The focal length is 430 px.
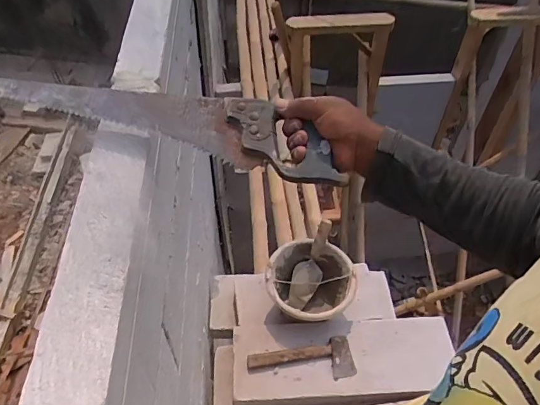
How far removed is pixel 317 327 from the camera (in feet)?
4.04

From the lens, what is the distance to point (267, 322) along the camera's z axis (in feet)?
4.07

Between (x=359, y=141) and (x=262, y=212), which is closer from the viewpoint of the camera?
(x=359, y=141)

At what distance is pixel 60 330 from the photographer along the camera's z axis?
16.06 inches

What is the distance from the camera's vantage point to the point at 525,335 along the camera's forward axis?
0.702 ft

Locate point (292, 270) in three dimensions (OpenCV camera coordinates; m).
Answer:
(0.070, 0.212, 1.341)

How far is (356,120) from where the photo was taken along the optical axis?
48.3cm

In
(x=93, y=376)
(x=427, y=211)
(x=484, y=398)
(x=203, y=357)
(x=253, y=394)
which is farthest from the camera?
(x=203, y=357)

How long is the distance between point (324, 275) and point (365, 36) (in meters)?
1.81

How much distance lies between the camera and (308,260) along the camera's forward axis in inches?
52.62

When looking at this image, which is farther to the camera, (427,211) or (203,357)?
(203,357)

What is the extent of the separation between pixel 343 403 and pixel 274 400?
18.7cm

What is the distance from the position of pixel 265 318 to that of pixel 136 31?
0.82m

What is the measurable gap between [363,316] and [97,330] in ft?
3.55

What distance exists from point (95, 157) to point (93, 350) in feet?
0.84

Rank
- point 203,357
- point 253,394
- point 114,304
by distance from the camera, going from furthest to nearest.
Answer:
point 203,357
point 253,394
point 114,304

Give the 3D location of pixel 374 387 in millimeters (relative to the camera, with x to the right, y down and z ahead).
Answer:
(275, 489, 1139)

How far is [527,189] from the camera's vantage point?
17.26 inches

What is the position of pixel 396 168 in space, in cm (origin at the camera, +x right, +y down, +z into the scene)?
(13.9, -3.7, 47.3)

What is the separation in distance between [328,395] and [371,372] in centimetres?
13.1

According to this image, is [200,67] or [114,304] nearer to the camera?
[114,304]

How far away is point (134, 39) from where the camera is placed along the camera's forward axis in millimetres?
758

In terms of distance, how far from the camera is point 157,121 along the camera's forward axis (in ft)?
1.78
